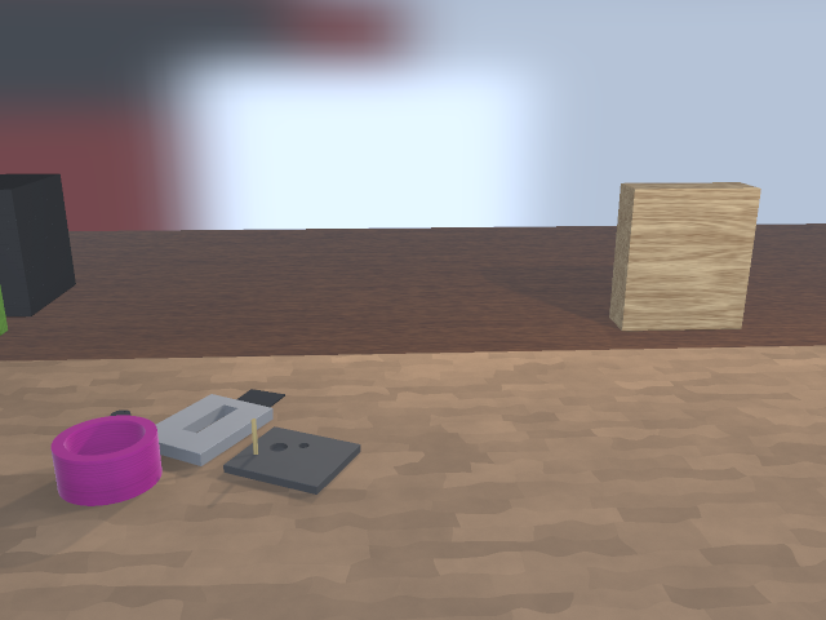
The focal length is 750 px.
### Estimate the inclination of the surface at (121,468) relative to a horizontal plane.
90 deg

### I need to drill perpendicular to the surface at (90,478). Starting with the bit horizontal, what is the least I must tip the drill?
0 deg

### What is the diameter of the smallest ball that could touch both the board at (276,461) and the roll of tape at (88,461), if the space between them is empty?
6.3 cm

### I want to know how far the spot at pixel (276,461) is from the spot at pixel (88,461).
18.1 cm

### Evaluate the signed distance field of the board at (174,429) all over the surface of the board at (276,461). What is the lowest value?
2.4 cm

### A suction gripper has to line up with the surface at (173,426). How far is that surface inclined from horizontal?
0 deg

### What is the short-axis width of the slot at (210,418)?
2.2 cm

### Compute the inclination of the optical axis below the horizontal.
18 deg

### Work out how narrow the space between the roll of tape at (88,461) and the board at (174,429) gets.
1.2 cm

